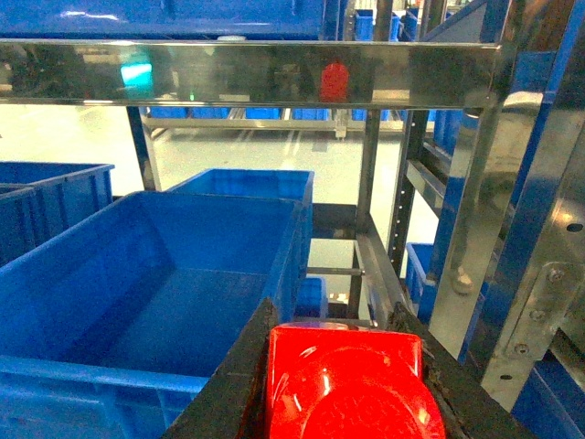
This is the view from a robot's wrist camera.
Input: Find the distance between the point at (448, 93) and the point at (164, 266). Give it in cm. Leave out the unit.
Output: 64.4
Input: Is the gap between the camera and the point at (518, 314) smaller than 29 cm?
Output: no
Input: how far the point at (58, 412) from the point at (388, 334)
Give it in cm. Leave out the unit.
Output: 32.5
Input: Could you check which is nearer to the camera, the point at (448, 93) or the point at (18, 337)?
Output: point at (448, 93)
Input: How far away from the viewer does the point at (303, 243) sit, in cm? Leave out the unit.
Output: 68.1
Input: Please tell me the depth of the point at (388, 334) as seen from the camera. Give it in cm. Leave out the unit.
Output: 7.4
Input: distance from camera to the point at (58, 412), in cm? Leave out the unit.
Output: 29.1
